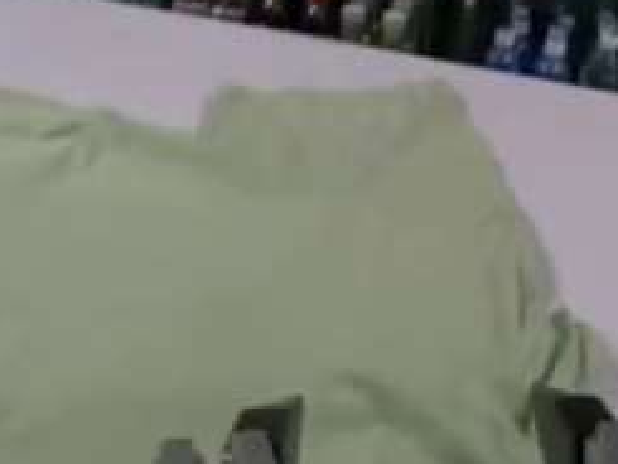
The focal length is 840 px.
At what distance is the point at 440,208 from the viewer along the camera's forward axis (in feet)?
1.498

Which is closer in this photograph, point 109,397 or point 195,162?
point 109,397

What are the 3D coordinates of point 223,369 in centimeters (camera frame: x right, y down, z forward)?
(-3.4, 5.6, 34.8)

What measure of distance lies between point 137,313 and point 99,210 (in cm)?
9.0

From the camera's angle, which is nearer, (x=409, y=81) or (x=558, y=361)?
(x=558, y=361)

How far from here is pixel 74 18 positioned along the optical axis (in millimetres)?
661

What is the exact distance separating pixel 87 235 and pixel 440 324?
17.9 cm

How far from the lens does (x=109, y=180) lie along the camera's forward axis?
1.543 feet

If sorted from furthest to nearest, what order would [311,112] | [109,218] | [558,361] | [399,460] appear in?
[311,112] → [109,218] → [558,361] → [399,460]

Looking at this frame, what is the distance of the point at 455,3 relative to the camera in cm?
122.9

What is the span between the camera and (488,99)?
58.1 cm

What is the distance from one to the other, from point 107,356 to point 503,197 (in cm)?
23.6

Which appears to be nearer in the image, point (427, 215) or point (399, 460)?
point (399, 460)

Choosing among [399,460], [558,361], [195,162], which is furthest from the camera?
[195,162]

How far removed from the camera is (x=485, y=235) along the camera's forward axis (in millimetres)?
437

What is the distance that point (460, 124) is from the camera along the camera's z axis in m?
0.541

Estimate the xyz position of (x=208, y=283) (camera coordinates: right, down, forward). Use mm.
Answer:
(-46, 24, 397)

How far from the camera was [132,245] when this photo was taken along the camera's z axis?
421mm

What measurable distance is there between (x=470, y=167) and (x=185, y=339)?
21.6cm

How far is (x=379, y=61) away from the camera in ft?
2.052

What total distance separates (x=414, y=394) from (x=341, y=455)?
4.4 centimetres

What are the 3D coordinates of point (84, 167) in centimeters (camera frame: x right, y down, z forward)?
(-12.3, -3.6, 48.0)

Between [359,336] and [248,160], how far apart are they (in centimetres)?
16.4
